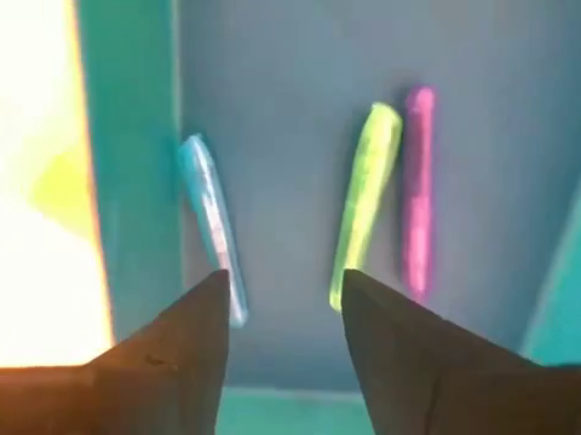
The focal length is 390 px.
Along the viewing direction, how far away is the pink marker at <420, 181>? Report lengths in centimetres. It's about 16.2 centimetres away.
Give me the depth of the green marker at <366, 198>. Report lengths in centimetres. I'd estimate 15.9 centimetres.
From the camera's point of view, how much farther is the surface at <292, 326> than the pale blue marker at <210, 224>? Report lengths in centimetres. Roughly 2.9 centimetres.
